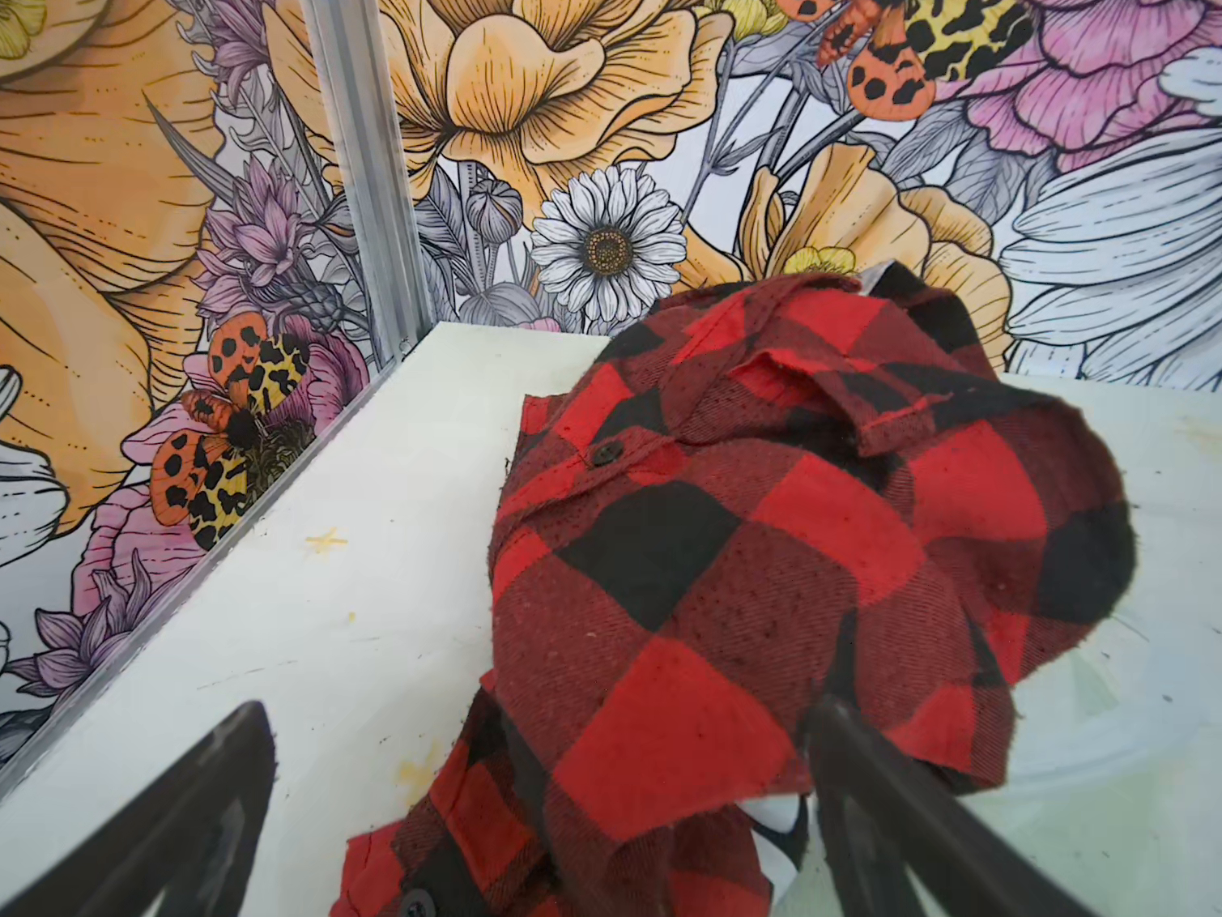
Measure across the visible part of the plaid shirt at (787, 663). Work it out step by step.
True size ≈ 16.2 cm
Edges: (492, 546), (1006, 751)
Size in pixels = √((1006 - 492)² + (751 - 546)²) = 553 px
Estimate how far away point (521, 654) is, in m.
0.141
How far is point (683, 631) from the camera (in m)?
0.133
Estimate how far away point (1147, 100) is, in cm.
31.5
